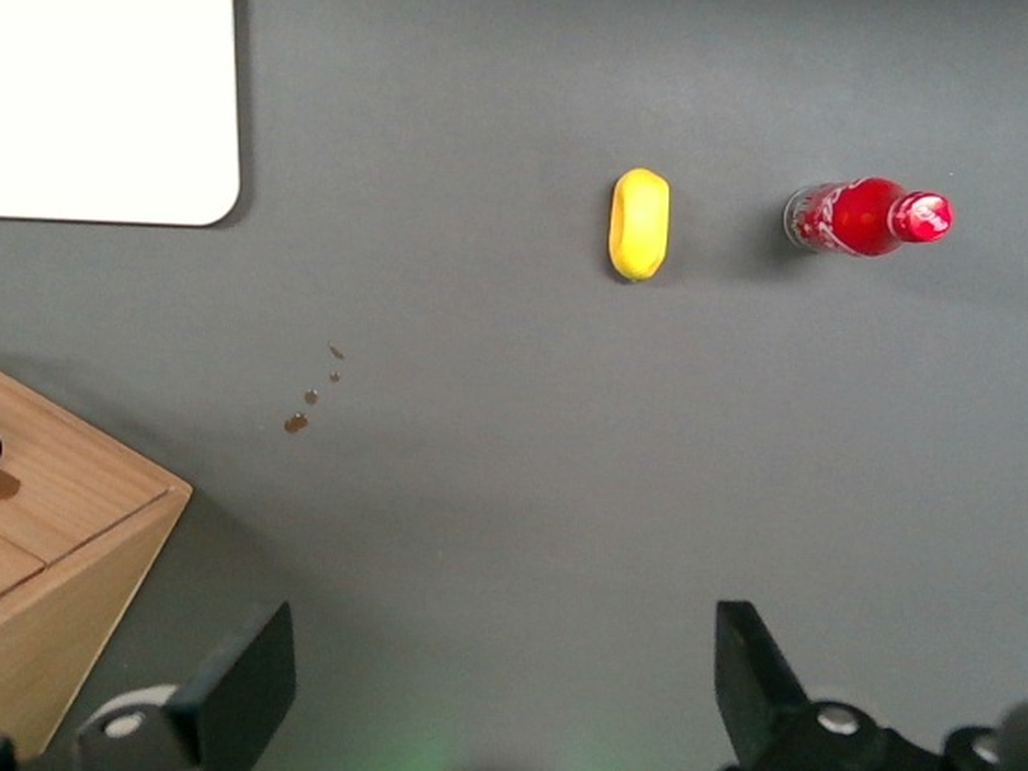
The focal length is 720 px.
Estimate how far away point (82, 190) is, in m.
0.569
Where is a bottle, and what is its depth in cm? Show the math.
Position in the image: (865, 218)
Opposite edges: (862, 178), (873, 254)
Apparent span = √((873 - 862)² + (254 - 178)²) = 77 px
Actual span ≈ 5.0 cm
Distance from the camera = focal length × actual span / apparent span = 720 × 5.0 / 77 = 46.8 cm
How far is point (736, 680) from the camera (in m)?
0.121
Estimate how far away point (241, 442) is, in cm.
61.3
